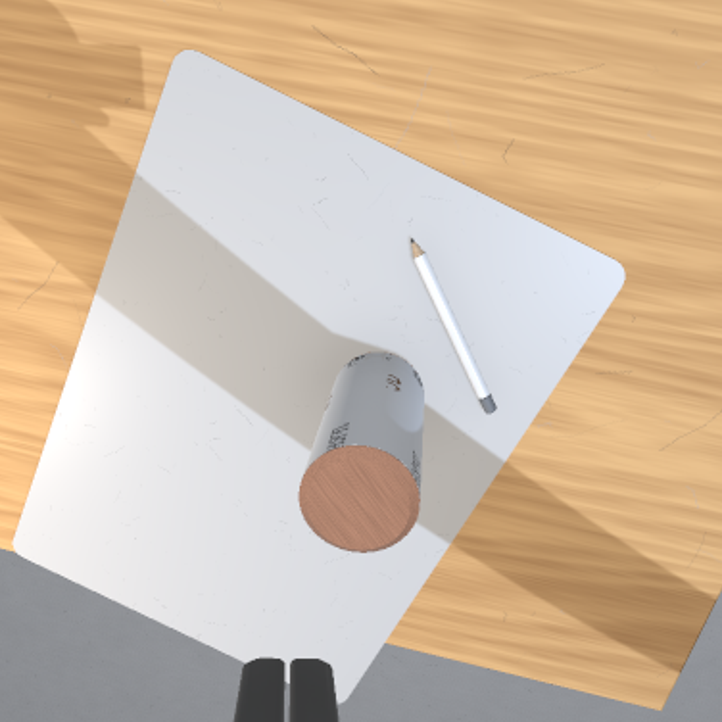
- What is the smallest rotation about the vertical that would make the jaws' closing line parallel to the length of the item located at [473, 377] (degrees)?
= 62
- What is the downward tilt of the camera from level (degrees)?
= 70
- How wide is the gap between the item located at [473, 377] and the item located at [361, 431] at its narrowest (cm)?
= 2.5
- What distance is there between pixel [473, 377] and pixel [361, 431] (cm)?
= 12.1
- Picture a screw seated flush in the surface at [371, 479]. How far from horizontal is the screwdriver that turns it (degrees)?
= 90
